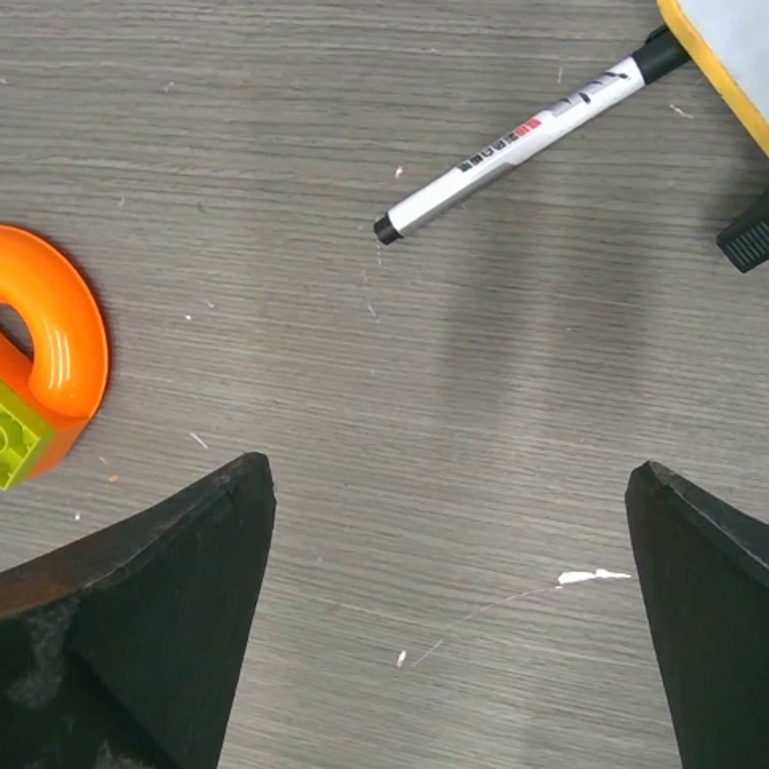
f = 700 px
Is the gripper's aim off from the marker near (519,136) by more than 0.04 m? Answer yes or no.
No
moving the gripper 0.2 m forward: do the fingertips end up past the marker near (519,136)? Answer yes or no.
Yes
